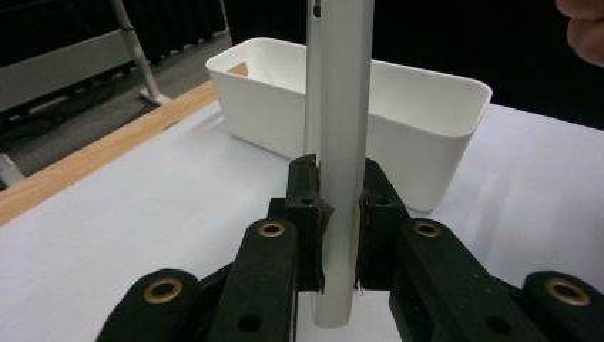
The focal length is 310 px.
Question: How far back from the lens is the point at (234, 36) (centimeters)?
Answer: roughly 145.9 cm

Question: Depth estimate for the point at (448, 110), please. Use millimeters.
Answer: roughly 300 mm

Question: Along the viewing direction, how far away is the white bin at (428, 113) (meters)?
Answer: roughly 0.313 m

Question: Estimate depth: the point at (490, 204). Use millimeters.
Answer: roughly 295 mm

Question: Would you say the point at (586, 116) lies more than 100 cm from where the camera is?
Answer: no

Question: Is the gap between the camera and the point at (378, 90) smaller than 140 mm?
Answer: no

